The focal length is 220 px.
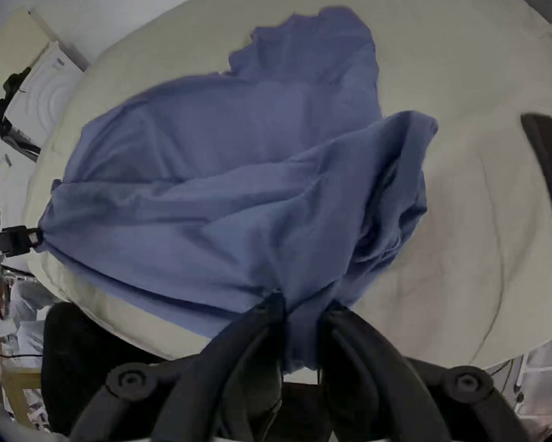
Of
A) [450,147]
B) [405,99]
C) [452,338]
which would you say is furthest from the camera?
[405,99]

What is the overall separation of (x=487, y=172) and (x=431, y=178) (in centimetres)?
6.1

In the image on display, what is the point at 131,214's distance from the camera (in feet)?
0.757

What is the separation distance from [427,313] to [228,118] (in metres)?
0.249

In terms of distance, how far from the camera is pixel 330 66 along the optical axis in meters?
0.182

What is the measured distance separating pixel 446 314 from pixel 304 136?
0.618 feet

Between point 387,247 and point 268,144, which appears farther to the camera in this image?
point 268,144

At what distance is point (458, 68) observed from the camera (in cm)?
14.7

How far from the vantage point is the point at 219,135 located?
0.683 feet

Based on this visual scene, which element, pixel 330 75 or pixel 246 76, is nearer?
pixel 330 75

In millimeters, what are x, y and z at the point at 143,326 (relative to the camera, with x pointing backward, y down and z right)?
(-202, 120, -151)

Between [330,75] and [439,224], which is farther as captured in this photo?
[330,75]

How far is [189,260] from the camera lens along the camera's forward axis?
0.198 meters

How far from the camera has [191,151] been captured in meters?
0.216

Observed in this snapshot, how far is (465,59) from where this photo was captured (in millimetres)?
144

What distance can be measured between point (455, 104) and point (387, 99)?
7.5cm

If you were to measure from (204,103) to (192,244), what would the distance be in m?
0.156

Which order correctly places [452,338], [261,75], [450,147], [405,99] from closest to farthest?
1. [452,338]
2. [450,147]
3. [405,99]
4. [261,75]

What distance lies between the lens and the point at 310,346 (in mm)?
86

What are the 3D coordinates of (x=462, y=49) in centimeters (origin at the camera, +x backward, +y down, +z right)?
(-14.7, -22.1, 23.7)

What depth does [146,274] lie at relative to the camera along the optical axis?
21.1 cm

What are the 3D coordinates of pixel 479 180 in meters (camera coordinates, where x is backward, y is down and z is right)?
(-0.126, -0.031, 0.170)

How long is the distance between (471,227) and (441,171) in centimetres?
5.3
